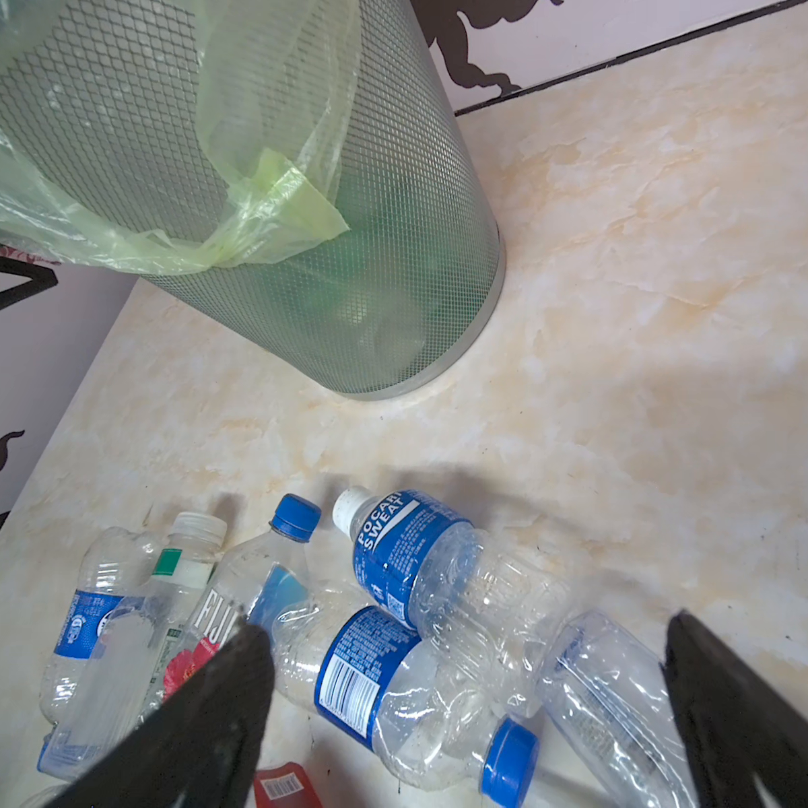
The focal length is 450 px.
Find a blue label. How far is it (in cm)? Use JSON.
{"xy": [371, 646], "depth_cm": 24.2}
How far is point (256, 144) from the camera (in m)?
0.186
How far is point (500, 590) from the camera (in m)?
0.249
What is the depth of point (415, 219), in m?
0.272
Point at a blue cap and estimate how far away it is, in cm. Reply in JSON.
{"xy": [514, 750], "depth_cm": 21.3}
